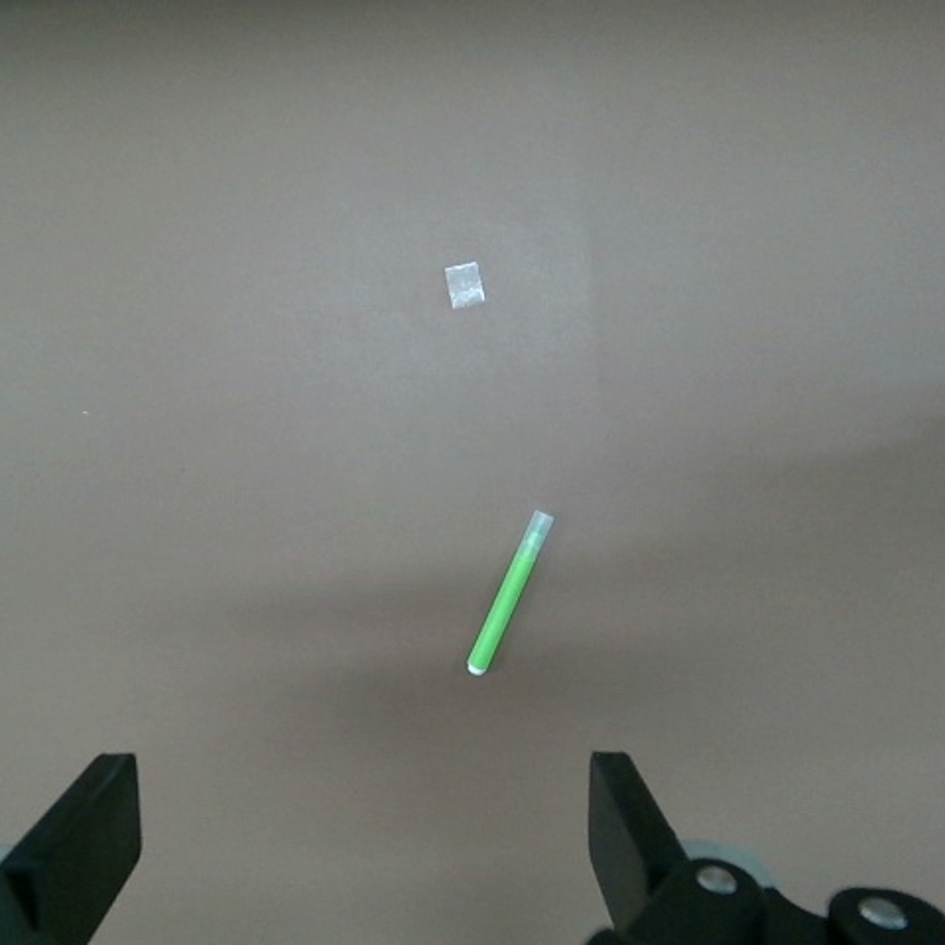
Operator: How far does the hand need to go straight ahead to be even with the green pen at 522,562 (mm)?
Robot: roughly 403 mm
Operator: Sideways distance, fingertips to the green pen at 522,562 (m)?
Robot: right by 0.091 m
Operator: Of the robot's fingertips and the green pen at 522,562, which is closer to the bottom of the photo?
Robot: the robot's fingertips
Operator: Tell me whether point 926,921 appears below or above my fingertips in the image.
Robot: below
